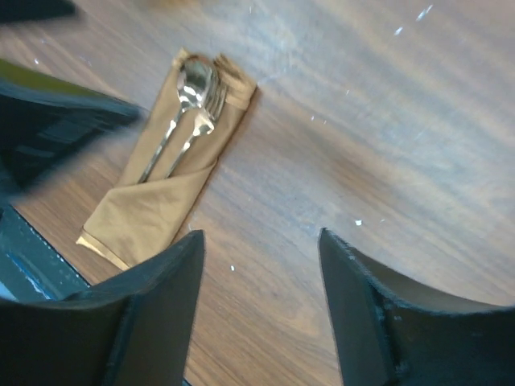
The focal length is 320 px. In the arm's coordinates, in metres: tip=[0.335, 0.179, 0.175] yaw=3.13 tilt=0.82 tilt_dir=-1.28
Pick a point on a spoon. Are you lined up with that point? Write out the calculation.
Spoon: at (197, 78)
Going straight down, the gripper lands at: (314, 200)
Error right in the picture ≈ -0.106 m
Error up in the picture ≈ 0.113 m
Picture right, in the arm's axes = (cos(yaw), sin(yaw)) = (cos(3.13), sin(3.13)) = (-1.000, 0.012)
Picture up, in the arm's axes = (-sin(yaw), cos(yaw)) = (-0.012, -1.000)
Move = error right × picture right + error up × picture up = -0.106 × (-1.000, 0.012) + 0.113 × (-0.012, -1.000) = (0.105, -0.114) m
Goal = tip + move = (0.335, 0.179) + (0.105, -0.114) = (0.440, 0.065) m
Length of the move = √(0.105² + (-0.114)²) = 0.155 m
Lined up (within 0.02 m)? 0.155 ≥ 0.02, so no
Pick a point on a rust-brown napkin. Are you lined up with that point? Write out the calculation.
Rust-brown napkin: at (138, 219)
Going straight down, the gripper lands at: (314, 200)
Error right in the picture ≈ -0.197 m
Error up in the picture ≈ -0.028 m
Picture right, in the arm's axes = (cos(yaw), sin(yaw)) = (cos(3.13), sin(3.13)) = (-1.000, 0.012)
Picture up, in the arm's axes = (-sin(yaw), cos(yaw)) = (-0.012, -1.000)
Move = error right × picture right + error up × picture up = -0.197 × (-1.000, 0.012) + (-0.028) × (-0.012, -1.000) = (0.197, 0.026) m
Goal = tip + move = (0.335, 0.179) + (0.197, 0.026) = (0.532, 0.205) m
Length of the move = √(0.197² + 0.026²) = 0.199 m
Lined up (within 0.02 m)? 0.199 ≥ 0.02, so no
